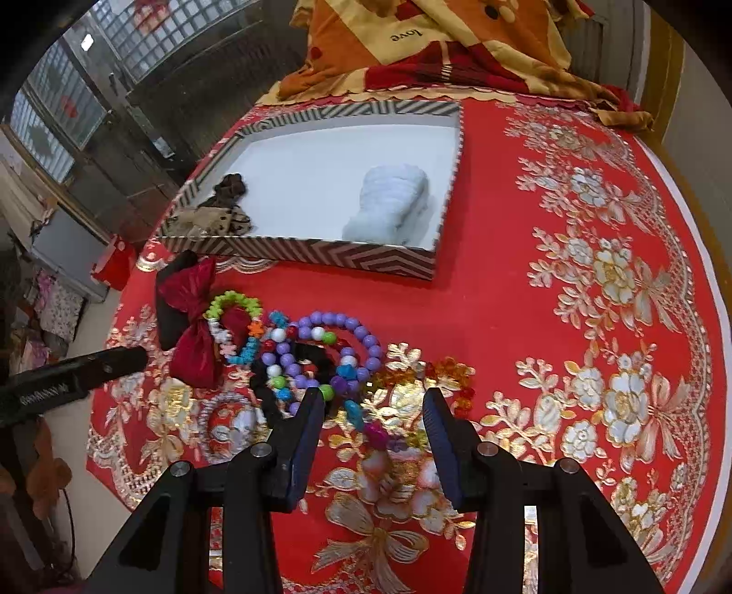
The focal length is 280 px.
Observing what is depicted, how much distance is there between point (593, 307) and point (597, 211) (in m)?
0.113

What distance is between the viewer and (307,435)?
90mm

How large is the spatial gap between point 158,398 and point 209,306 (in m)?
0.118

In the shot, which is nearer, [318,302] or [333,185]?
[318,302]

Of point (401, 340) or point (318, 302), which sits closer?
point (401, 340)

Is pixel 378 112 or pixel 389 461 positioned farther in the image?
pixel 378 112

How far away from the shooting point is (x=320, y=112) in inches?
11.44

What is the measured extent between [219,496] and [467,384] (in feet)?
0.482

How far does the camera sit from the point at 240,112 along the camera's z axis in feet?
2.239

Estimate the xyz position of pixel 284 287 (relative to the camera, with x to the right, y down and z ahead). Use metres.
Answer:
(-0.069, -0.030, 0.223)

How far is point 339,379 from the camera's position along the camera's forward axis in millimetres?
160

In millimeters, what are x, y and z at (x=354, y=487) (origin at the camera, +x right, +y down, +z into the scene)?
(-9, 102, 155)

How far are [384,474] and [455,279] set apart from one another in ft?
0.461

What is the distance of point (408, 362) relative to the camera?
17.9cm

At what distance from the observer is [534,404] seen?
150mm

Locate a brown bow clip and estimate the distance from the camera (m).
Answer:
(220, 210), 0.230 m

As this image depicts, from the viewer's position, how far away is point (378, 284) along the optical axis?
205mm

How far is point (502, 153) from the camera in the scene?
23.9 centimetres

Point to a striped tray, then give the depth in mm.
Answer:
(298, 254), 211 mm
